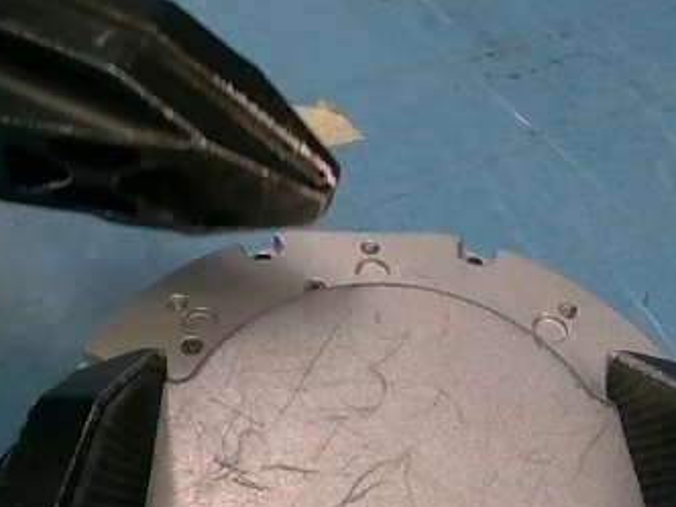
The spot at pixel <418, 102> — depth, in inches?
8.9
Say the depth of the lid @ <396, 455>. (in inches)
3.6
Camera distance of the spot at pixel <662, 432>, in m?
0.090
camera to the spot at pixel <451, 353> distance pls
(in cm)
10.4
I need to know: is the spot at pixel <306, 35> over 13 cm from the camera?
yes
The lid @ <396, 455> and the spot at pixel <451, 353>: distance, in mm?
18
